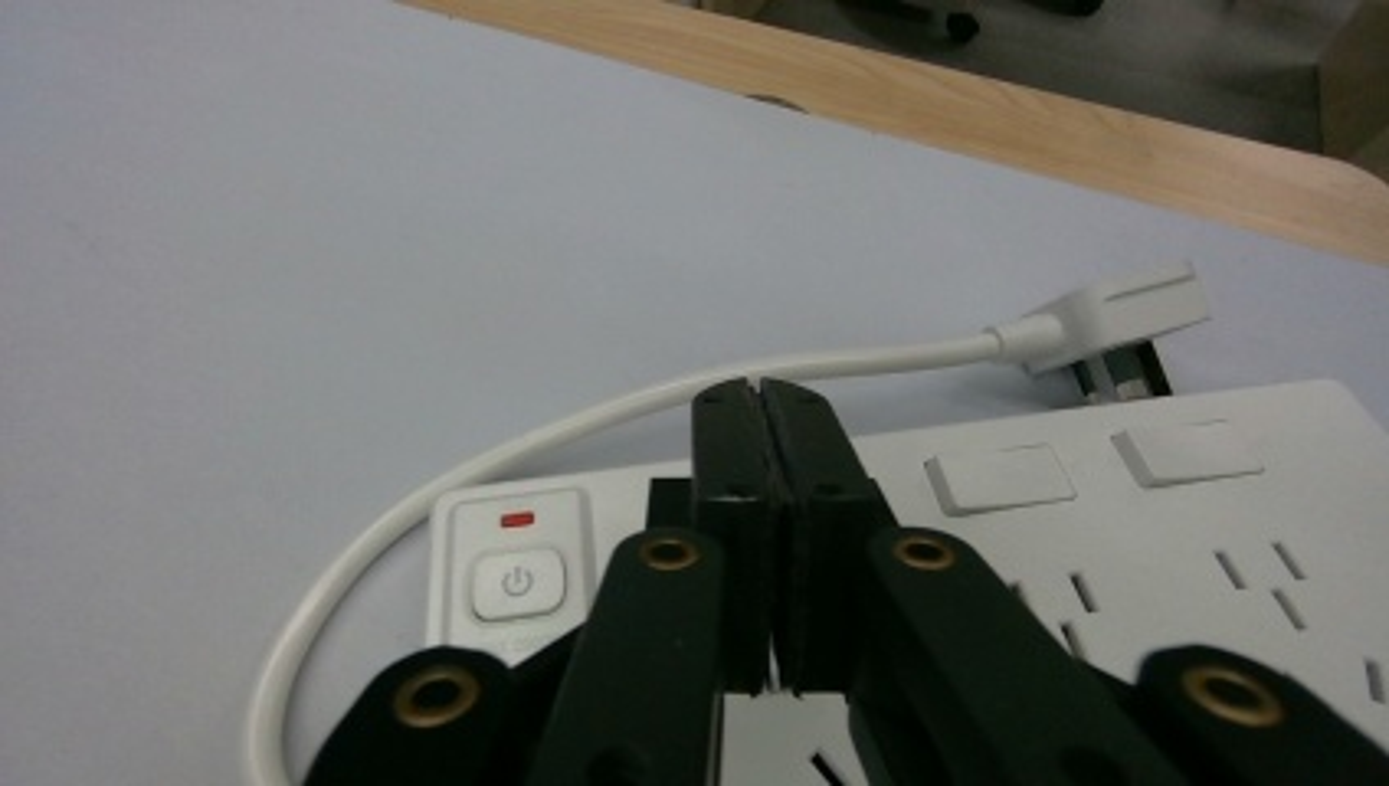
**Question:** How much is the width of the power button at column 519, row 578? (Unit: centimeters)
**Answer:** Best guess: 1.7 cm.

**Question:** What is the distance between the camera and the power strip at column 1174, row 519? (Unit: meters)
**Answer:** Roughly 0.147 m.

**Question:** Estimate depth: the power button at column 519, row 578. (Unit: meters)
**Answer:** 0.137 m.

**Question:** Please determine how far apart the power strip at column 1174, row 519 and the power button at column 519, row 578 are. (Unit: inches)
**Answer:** approx 5.3 in

